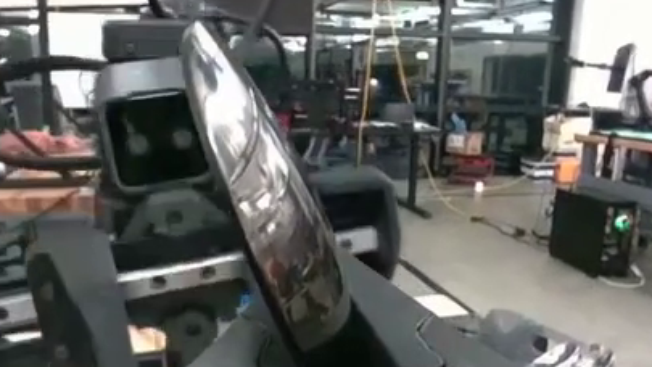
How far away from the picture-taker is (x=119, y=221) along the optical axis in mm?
204

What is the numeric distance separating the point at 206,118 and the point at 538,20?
5.684 metres

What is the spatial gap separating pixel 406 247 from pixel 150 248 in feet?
12.185

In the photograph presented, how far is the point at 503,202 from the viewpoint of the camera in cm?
485.4

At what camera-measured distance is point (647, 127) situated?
11.524 ft

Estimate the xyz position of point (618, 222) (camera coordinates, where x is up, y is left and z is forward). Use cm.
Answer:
(-23.6, -173.8, 326.6)

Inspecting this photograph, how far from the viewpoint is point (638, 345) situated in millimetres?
2498

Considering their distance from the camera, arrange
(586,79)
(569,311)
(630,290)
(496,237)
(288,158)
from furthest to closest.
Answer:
(586,79), (496,237), (630,290), (569,311), (288,158)

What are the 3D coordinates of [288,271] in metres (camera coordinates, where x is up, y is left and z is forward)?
(-0.012, 0.005, 0.072)

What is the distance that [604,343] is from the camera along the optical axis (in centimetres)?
249.9

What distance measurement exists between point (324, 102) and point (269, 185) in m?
4.189

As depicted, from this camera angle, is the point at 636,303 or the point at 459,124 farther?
the point at 459,124

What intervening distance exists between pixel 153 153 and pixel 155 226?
0.096 ft

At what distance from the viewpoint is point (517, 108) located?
523.2 centimetres

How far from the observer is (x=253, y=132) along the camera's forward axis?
0.241 ft

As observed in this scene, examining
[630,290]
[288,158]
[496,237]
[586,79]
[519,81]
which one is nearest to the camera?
[288,158]

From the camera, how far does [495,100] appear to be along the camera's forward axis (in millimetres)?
5201

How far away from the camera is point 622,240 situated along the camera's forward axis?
3.292 metres

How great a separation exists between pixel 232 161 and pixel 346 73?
4.758 metres

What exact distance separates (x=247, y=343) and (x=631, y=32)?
5298mm

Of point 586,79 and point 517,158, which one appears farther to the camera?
point 517,158

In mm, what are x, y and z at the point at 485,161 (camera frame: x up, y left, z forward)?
(213, -1541, 5263)
